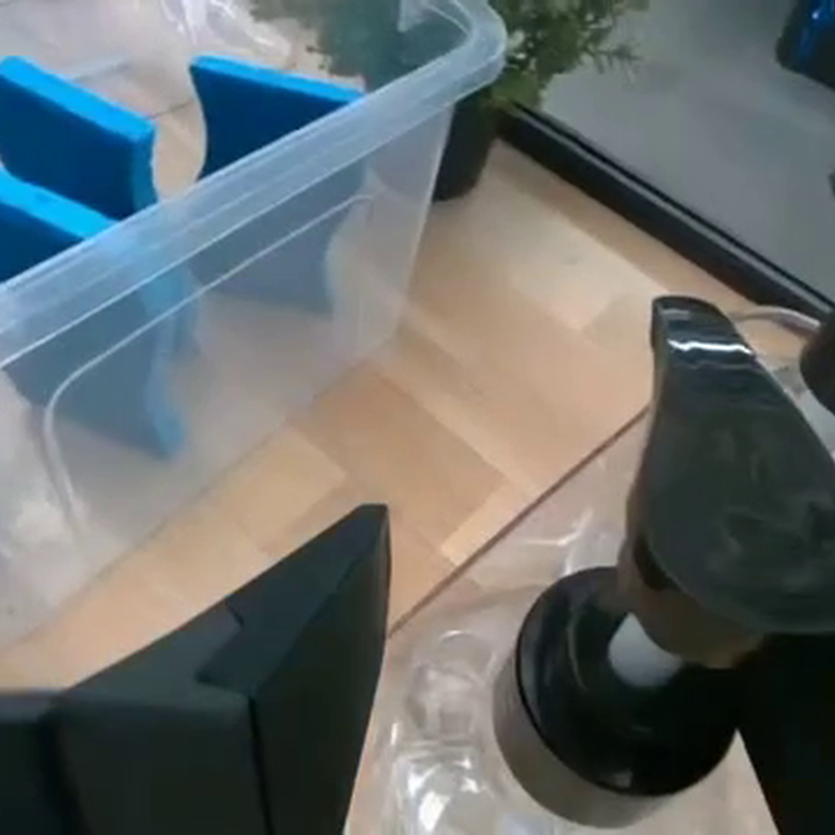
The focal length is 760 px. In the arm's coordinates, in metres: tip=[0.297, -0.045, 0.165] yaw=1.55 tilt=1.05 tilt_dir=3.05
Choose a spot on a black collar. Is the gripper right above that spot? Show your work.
Black collar: pixel (606, 680)
Going straight down, the gripper lands at: (445, 812)
Error right in the image ≈ 0.004 m
Error up in the image ≈ -0.021 m (measured parallel to the ground, though from here the point appears above the landing spot)
Image right, in the arm's axes = (cos(yaw), sin(yaw)) = (cos(1.55), sin(1.55)) = (0.021, 1.000)
Image up, in the arm's axes = (-sin(yaw), cos(yaw)) = (-1.000, 0.021)
Move = error right × image right + error up × image up = 0.004 × (0.021, 1.000) + (-0.021) × (-1.000, 0.021) = (0.021, 0.004) m
Goal = tip + move = (0.297, -0.045) + (0.021, 0.004) = (0.318, -0.041) m
Distance to move = √(0.021² + 0.004²) = 0.021 m
Lined up (within 0.02 m)? 0.021 ≥ 0.02, so no
